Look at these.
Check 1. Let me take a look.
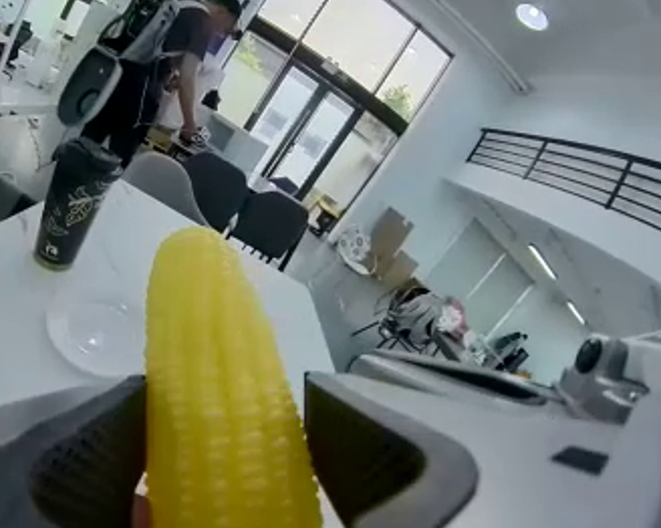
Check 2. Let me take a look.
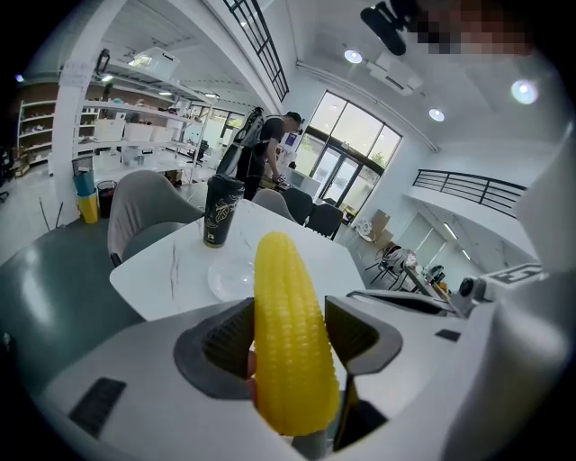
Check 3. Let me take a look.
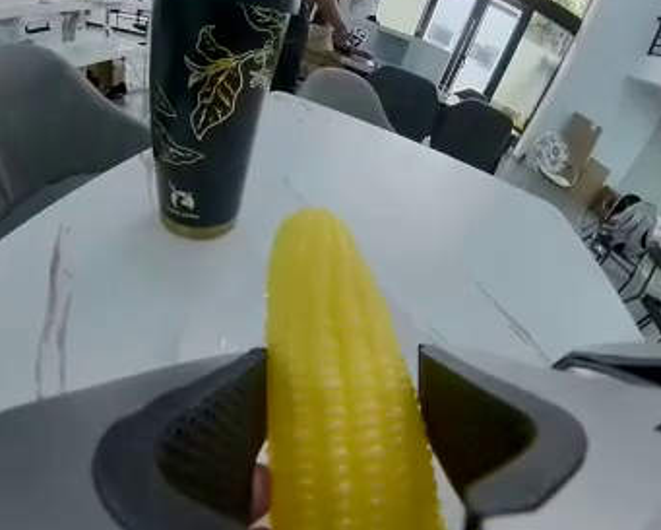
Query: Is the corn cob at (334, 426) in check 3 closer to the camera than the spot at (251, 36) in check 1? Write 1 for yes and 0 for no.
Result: 1
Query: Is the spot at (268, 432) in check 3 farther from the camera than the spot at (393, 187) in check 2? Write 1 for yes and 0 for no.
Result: 0
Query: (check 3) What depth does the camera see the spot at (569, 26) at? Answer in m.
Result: 2.76 m
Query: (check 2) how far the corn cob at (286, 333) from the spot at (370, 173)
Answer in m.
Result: 5.71 m
